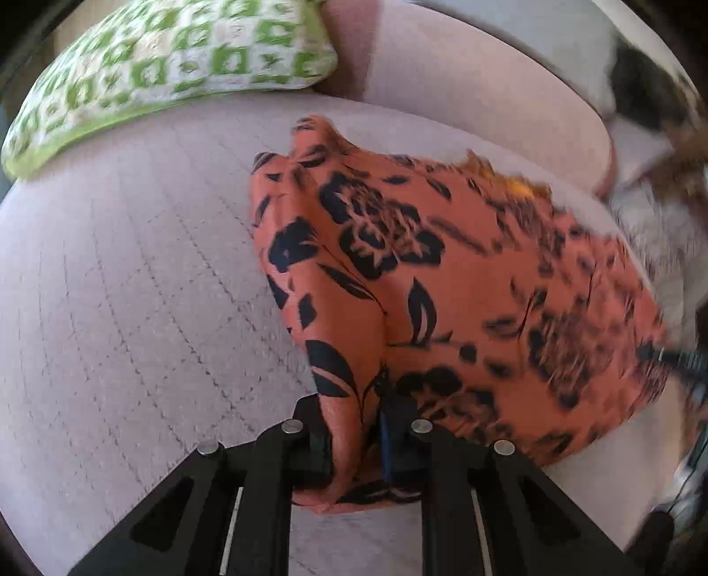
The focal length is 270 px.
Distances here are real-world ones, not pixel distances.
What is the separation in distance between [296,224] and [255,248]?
0.140 ft

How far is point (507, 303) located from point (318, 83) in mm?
387

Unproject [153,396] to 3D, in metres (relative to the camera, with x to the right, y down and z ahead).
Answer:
(-0.090, 0.047, 0.090)

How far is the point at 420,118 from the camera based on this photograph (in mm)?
313

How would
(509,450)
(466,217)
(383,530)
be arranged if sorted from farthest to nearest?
(466,217)
(383,530)
(509,450)

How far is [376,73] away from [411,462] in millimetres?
440

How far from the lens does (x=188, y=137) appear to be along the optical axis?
7.59 inches

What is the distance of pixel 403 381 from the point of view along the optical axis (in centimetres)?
10.9

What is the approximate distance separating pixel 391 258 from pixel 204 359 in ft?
0.33

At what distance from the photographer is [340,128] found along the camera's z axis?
24.1cm

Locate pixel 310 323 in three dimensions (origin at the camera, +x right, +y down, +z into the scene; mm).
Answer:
(-15, 12, 91)

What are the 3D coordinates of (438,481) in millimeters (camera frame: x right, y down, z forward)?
(21, 47, 52)

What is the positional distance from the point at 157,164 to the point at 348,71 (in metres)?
0.30

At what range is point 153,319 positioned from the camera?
0.11m

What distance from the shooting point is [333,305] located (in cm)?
9.5

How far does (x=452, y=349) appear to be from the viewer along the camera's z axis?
0.387 feet

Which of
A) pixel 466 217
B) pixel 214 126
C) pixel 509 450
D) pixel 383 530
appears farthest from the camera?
pixel 214 126

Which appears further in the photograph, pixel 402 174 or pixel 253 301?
pixel 402 174

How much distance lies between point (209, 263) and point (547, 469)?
22.4 cm

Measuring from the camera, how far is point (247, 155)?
18.8 cm

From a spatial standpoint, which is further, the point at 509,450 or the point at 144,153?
the point at 144,153

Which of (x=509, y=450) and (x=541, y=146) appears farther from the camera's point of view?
(x=541, y=146)

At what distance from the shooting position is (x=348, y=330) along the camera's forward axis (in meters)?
0.09
